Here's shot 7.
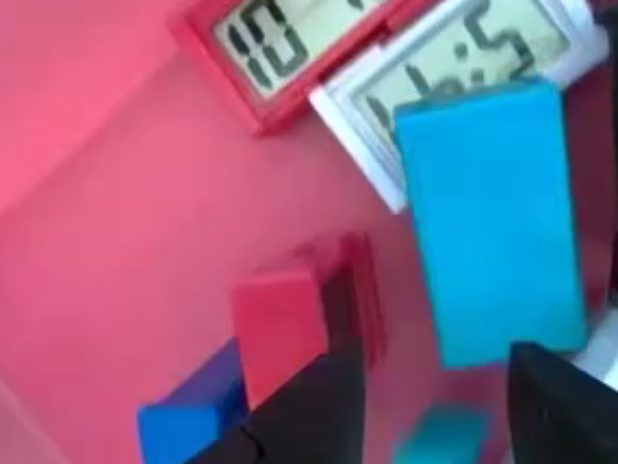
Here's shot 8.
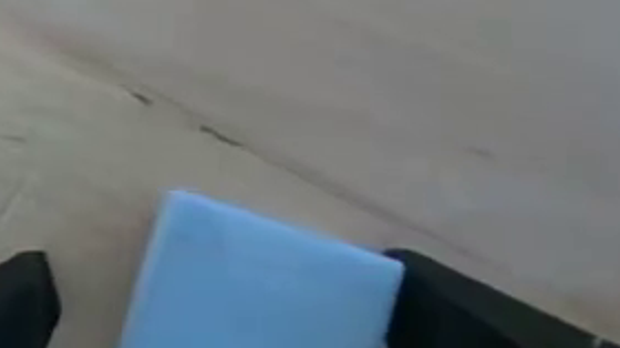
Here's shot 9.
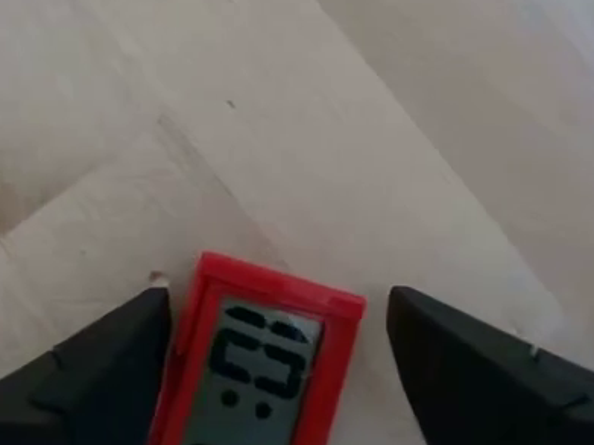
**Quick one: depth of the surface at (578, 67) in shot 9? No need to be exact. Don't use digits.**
thirteen centimetres

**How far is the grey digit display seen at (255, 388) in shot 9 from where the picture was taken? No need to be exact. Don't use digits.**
ten centimetres

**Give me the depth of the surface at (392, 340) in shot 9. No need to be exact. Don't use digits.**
eleven centimetres

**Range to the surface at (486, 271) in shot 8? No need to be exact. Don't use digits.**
twelve centimetres

